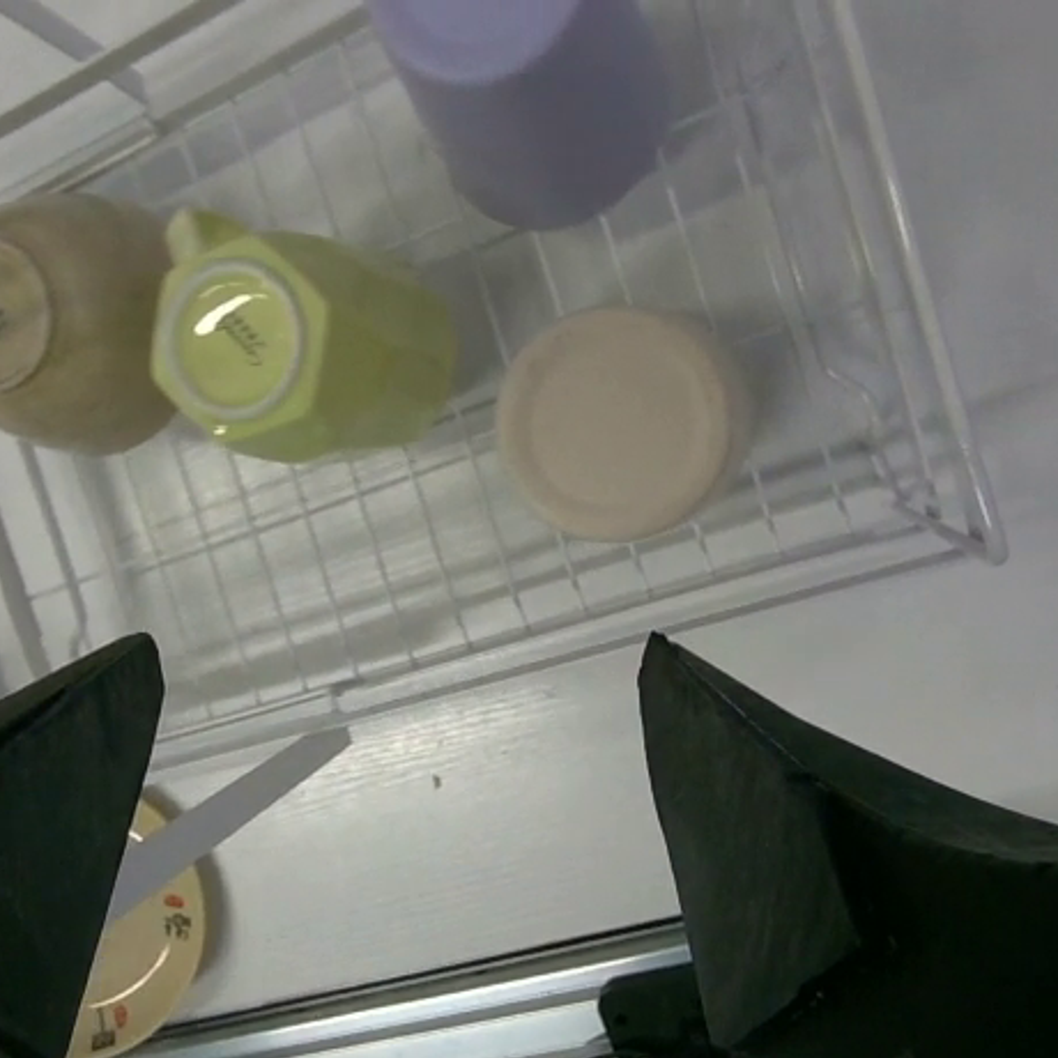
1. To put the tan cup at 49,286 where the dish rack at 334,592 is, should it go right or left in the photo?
right
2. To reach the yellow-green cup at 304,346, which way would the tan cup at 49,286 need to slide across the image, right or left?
right
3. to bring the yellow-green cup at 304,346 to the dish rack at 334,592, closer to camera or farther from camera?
farther
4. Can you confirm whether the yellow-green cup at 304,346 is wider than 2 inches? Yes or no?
yes
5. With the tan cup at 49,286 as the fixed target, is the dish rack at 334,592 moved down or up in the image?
up
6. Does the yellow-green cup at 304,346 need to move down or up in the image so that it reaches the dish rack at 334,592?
down
